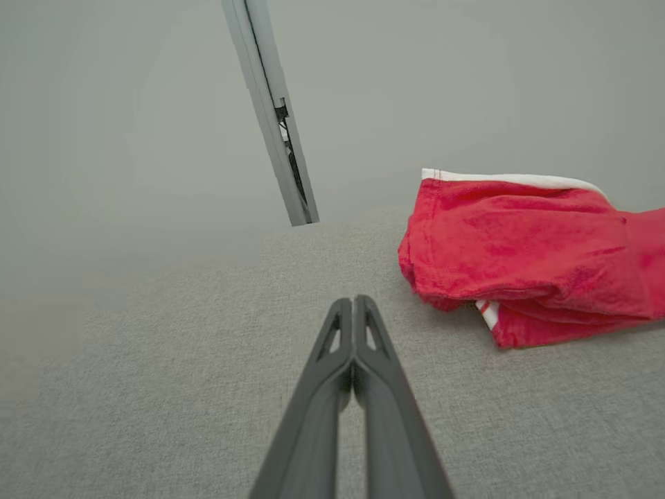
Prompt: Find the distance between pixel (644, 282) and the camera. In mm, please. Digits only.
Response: 207

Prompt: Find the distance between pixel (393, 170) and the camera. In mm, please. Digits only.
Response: 708

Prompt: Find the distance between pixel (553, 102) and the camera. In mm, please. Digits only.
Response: 621

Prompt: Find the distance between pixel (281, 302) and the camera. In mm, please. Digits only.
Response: 295

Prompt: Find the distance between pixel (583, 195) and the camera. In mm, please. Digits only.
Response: 265

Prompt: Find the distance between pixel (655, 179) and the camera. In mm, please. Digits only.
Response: 689

